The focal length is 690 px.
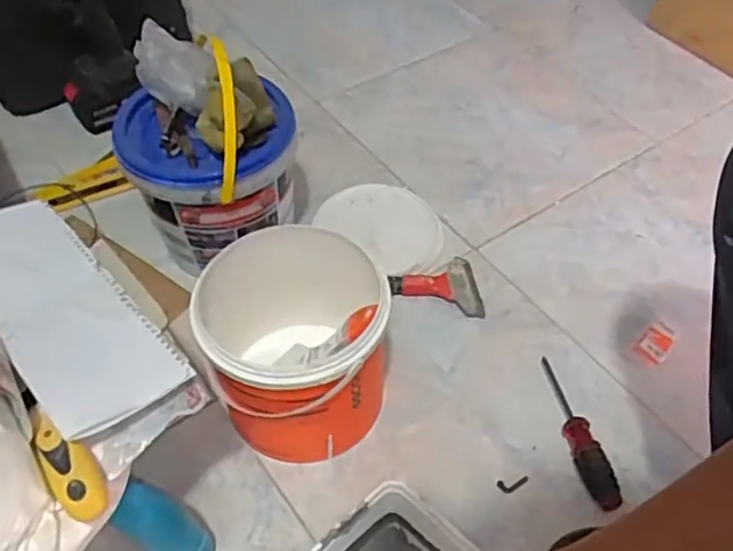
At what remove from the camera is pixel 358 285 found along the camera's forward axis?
756 mm

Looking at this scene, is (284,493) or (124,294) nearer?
(124,294)

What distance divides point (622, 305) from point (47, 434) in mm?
665

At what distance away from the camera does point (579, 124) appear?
1.116m

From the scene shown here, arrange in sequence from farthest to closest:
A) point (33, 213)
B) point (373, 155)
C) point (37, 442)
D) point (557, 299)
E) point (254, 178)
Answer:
point (373, 155), point (557, 299), point (254, 178), point (33, 213), point (37, 442)

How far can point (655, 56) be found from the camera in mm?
1225

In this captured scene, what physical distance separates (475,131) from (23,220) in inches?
25.92

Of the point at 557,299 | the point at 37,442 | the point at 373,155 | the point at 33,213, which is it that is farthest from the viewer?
the point at 373,155

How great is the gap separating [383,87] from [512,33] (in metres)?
0.300

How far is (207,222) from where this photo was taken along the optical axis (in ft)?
2.667

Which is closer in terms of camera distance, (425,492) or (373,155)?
(425,492)

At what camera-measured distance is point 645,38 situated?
4.135 ft

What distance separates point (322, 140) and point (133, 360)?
60.7 centimetres

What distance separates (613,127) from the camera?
1099 millimetres

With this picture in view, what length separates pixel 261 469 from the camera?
28.92 inches

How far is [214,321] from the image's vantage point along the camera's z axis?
2.442ft

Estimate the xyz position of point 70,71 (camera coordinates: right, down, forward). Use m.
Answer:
(-0.427, -0.294, 1.049)

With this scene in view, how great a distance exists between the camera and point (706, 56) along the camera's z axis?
1.204m

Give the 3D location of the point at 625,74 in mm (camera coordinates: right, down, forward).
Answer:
(460, -355, 1203)

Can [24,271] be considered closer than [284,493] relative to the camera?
Yes

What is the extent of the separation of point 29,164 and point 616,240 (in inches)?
33.69

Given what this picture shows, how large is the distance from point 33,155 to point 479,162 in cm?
66.2

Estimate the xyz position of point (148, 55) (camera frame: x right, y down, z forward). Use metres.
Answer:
(-0.232, -0.235, 0.768)
